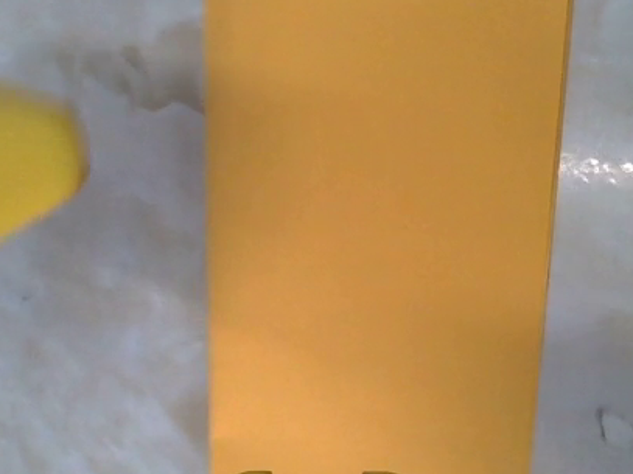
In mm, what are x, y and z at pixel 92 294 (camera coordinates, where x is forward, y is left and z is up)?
(228, 84, -22)

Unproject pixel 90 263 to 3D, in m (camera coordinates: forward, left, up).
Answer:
(0.227, 0.084, -0.010)

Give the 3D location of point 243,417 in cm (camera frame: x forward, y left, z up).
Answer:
(19.2, 2.3, -5.8)

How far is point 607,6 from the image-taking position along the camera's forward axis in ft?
0.408

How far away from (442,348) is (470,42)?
2.86 inches

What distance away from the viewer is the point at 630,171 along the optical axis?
12.5cm

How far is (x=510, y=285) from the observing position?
141 millimetres

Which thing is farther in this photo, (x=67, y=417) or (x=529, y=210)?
(x=67, y=417)

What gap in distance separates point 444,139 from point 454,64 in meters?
0.017

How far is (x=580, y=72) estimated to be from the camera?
0.128 metres

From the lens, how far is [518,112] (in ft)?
0.445

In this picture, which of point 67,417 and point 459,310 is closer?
point 459,310

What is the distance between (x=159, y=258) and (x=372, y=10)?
0.106 m

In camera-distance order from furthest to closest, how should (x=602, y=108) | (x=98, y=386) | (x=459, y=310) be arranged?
(x=98, y=386) → (x=459, y=310) → (x=602, y=108)

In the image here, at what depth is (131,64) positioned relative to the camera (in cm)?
20.2

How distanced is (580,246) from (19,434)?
0.253m

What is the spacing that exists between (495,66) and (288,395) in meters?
0.107

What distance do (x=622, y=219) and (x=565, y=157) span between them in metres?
0.018

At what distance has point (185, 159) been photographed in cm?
19.3

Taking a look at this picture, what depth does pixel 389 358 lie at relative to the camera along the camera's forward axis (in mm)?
160

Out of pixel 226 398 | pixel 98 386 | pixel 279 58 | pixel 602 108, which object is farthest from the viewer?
pixel 98 386

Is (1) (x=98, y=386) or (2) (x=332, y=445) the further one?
(1) (x=98, y=386)

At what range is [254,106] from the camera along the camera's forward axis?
0.578 ft
